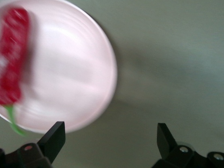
For the fingers to line up with the pink plate near (79, 66), the hand should shift 5 cm left.
Along where the gripper points, the separation between its tips and the pink plate near (79, 66) is 8 cm.
The chili pepper near (9, 65) is at a depth of 20 cm.
In the photo, the chili pepper near (9, 65) is found to the left of the gripper.
